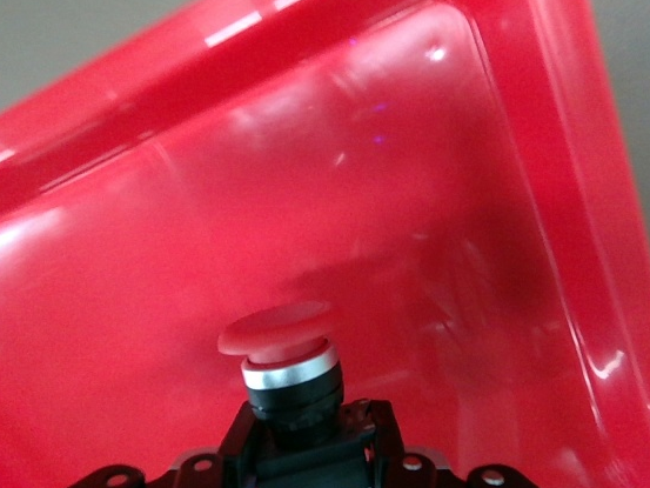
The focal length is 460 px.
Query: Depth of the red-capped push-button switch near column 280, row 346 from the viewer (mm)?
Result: The red-capped push-button switch near column 280, row 346 sits about 136 mm away.
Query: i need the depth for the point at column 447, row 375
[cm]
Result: The depth is 19 cm.
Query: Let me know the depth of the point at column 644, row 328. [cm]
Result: Approximately 16 cm.
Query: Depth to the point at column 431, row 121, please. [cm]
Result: Roughly 16 cm.
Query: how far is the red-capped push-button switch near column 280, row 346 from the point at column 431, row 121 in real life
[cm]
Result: It comes to 9 cm.
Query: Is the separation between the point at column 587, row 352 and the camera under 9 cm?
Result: No
